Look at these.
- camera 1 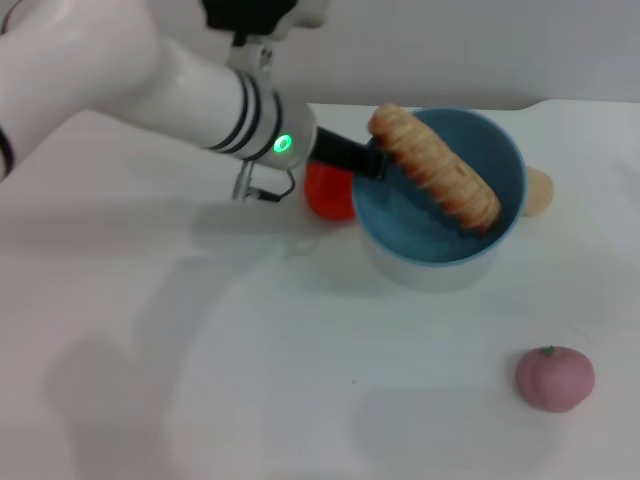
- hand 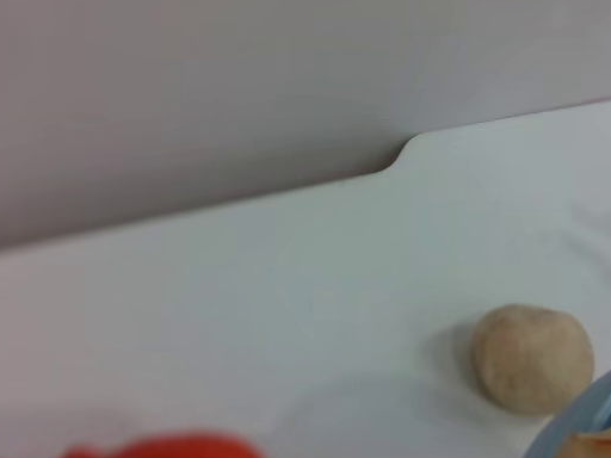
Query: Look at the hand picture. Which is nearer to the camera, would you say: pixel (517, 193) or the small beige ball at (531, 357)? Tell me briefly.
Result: It's the small beige ball at (531, 357).
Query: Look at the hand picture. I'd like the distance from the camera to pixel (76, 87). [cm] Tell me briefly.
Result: Maybe 30 centimetres.
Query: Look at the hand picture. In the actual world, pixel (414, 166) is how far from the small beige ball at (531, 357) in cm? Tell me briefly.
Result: approx 17 centimetres
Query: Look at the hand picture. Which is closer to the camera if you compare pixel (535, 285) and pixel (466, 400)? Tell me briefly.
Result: Pixel (466, 400) is closer.
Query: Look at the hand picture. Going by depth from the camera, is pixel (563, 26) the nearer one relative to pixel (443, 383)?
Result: nope
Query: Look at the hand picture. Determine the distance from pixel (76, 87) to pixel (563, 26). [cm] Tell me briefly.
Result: Just about 31 centimetres.
